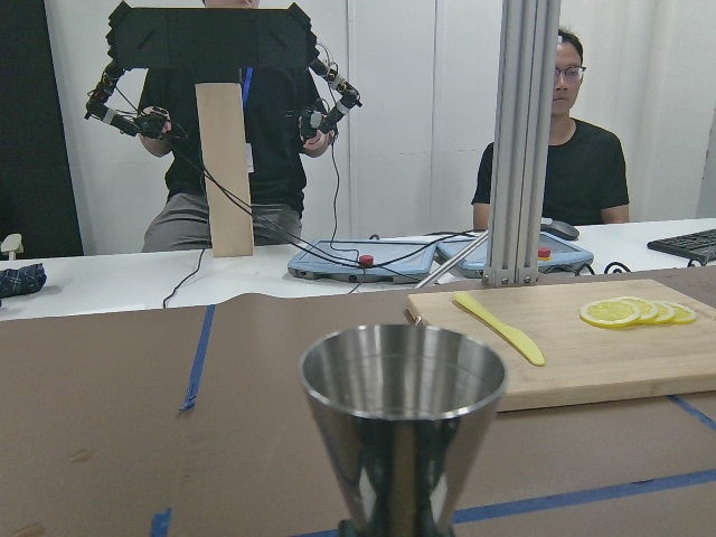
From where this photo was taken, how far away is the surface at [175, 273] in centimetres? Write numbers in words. one hundred thirteen centimetres
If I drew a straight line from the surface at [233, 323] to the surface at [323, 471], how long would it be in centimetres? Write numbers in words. twenty-eight centimetres
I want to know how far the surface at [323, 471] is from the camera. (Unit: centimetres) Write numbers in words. thirty-six centimetres
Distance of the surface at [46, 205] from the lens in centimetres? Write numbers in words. two hundred eighteen centimetres
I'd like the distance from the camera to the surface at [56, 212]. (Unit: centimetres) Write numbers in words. two hundred twenty centimetres
